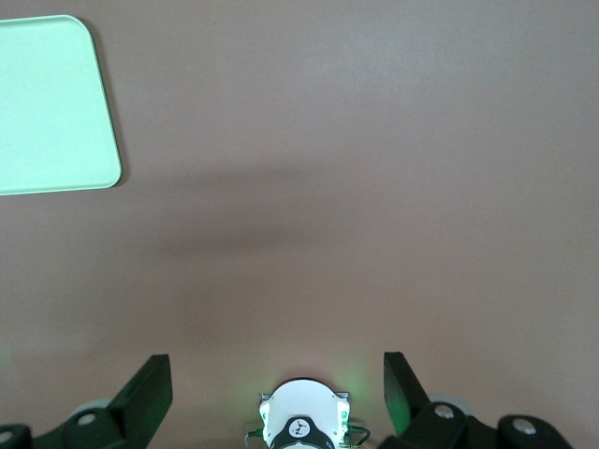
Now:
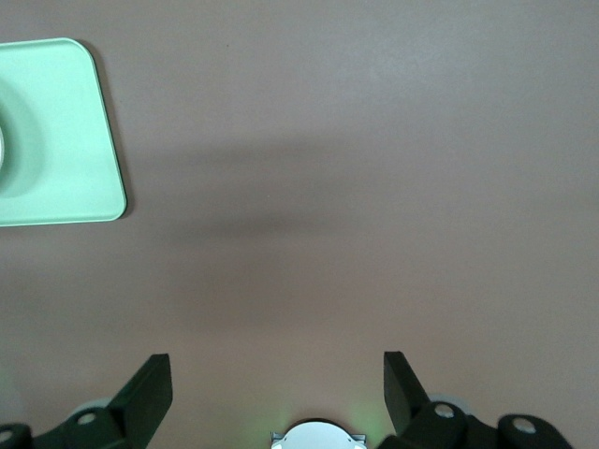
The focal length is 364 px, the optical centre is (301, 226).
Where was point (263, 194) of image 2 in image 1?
[249, 160]
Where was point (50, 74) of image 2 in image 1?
[50, 49]
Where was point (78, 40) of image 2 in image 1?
[77, 17]
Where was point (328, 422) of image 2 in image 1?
[313, 380]
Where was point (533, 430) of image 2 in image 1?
on the gripper
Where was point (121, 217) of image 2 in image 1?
[116, 185]
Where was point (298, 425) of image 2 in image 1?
[284, 383]
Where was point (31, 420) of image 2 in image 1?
[26, 392]
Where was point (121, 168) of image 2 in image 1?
[116, 138]
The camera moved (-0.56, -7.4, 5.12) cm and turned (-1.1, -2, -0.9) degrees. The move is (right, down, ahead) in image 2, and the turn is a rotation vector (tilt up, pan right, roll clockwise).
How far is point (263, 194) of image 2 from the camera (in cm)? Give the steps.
Same point in image 1: (249, 160)
Lens distortion: small
With the camera's turn undone = (249, 160) rotated by (1.1, 2, 0.9) degrees = (263, 152)
Shift in y = 152 - 194 = -42 px
Pixels from centre = 152 - 226 = -74 px
Depth = (focal length * move down - pixels from centre * move ahead) / shift = (364 * (-7.4) - (-74) * 5.12) / (-42) = (-2693.6 - (-378.88)) / (-42) = -2314.72 / (-42) = 55.1 cm
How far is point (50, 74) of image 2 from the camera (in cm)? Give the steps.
Same point in image 1: (50, 49)
Lens distortion: small
With the camera's turn undone = (50, 49) rotated by (1.1, 2, 0.9) degrees = (69, 41)
Shift in y = 41 - 74 = -33 px
Pixels from centre = 41 - 226 = -185 px
Depth = (focal length * move down - pixels from centre * move ahead) / shift = (364 * (-7.4) - (-185) * 5.12) / (-33) = (-2693.6 - (-947.2)) / (-33) = -1746.4 / (-33) = 52.9 cm
